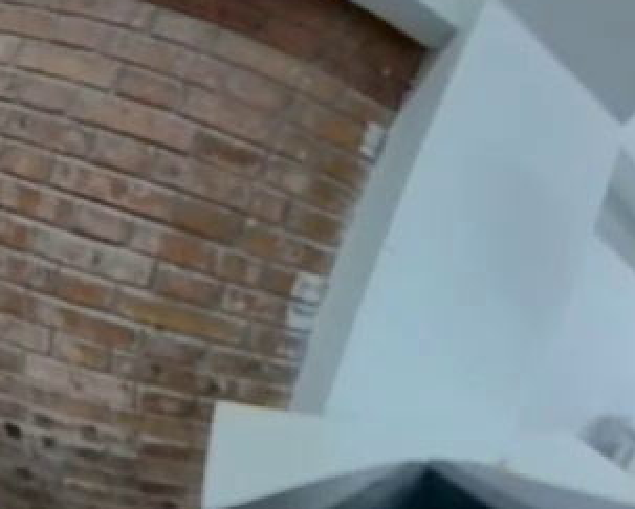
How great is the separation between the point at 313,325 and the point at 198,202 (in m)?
0.30

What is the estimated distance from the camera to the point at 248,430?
1.148 feet

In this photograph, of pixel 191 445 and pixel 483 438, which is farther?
pixel 191 445

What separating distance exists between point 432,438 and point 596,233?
2.711ft

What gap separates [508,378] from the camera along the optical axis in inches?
18.81

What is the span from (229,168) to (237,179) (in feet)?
0.07

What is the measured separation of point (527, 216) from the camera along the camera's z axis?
449mm

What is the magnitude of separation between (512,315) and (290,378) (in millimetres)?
443

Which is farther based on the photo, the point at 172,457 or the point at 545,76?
the point at 172,457

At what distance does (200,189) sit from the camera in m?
0.56

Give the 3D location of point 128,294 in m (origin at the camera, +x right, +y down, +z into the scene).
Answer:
(-0.333, 0.060, 0.553)

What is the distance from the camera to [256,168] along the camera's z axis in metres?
0.57

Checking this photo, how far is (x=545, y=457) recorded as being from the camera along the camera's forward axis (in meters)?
0.41

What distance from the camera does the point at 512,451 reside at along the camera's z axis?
1.392 ft

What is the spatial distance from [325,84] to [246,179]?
219 millimetres

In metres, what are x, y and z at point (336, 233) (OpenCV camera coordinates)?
(0.034, -0.039, 0.600)

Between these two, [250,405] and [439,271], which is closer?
[439,271]

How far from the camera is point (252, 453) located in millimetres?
311

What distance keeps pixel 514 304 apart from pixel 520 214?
0.16 metres

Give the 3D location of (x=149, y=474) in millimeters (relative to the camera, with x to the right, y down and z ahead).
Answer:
(-393, 444, 589)

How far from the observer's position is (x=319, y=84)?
565 millimetres
